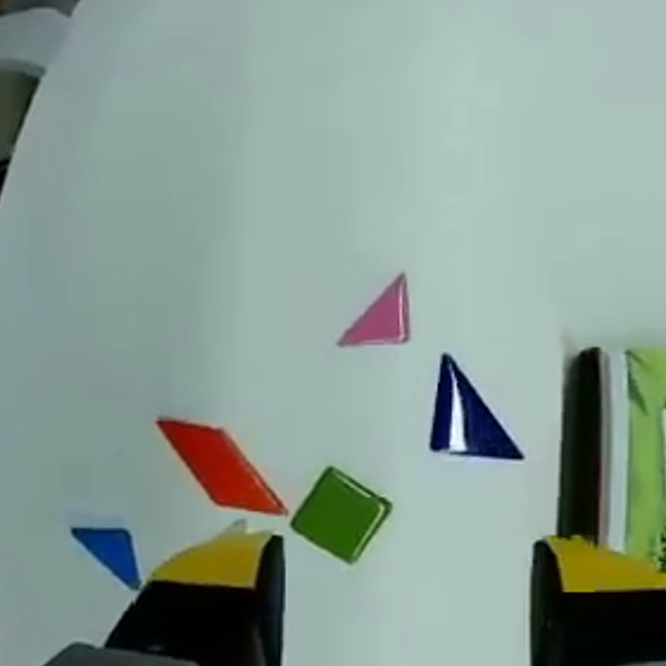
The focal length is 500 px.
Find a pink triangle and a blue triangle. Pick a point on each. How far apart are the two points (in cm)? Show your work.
Pink triangle: at (386, 319), depth ≈ 21.2 cm
Blue triangle: at (460, 407), depth ≈ 21.1 cm
Offset in the image plane ≈ 4.9 cm
Depth offset = 21.2 - 21.1 = 0.1 cm
Straight-line distance = √(offset in the image plane² + depth offset²) = √(4.9² + 0.1²) = 4.9 cm
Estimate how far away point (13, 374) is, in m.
0.174
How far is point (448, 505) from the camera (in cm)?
20.3
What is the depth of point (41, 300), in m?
0.182
